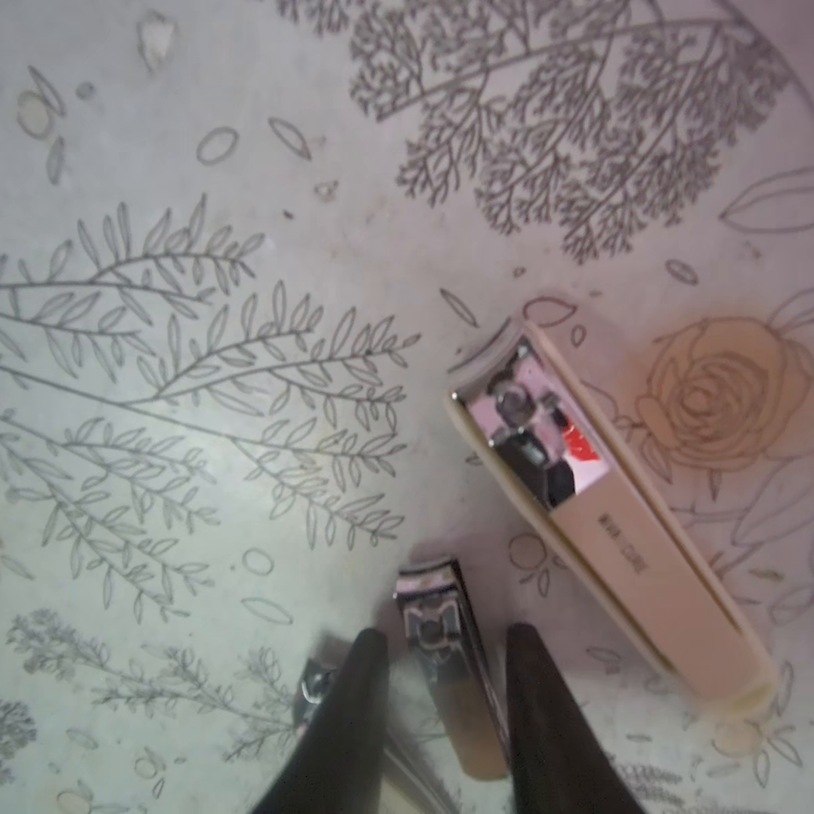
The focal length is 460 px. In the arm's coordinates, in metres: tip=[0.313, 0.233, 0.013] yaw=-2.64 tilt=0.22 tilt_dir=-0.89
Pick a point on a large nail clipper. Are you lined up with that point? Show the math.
Large nail clipper: pixel (617, 521)
Going straight down, the gripper lands at: (445, 662)
Offset right in the image ≈ 0.027 m
Offset up in the image ≈ 0.037 m
Image right, in the arm's axes = (cos(yaw), sin(yaw)) = (cos(-2.64), sin(-2.64)) = (-0.877, -0.481)
Image up, in the arm's axes = (-sin(yaw), cos(yaw)) = (0.481, -0.877)
Move = offset right · image right + offset up · image up = 0.027 · (-0.877, -0.481) + 0.037 · (0.481, -0.877) = (-0.006, -0.045) m
Target = tip + move = (0.313, 0.233) + (-0.006, -0.045) = (0.307, 0.188) m
Distance to move = √((-0.006)² + (-0.045)²) = 0.045 m
Lined up (within 0.02 m)? 0.045 ≥ 0.02, so no
